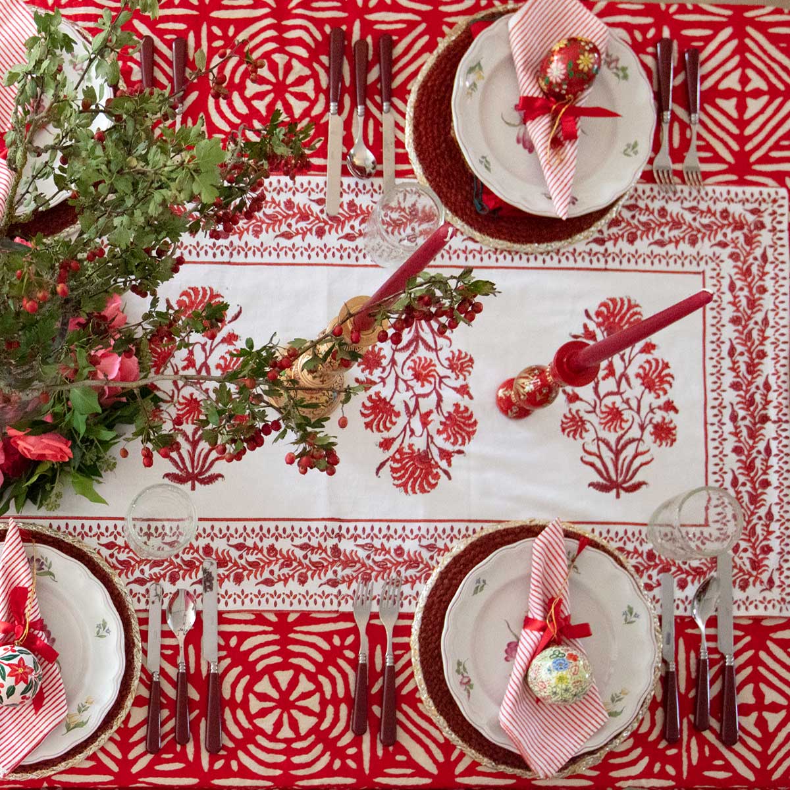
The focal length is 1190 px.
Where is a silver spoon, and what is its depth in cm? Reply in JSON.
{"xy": [180, 629], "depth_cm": 149.3}
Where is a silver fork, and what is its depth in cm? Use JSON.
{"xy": [390, 662], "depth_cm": 151.0}
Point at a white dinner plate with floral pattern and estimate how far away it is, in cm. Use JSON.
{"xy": [501, 625], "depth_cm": 148.8}
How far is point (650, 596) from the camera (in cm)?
154.9
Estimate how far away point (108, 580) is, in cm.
149.5
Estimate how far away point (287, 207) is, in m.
1.548
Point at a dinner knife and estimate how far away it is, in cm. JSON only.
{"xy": [210, 656], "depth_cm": 149.5}
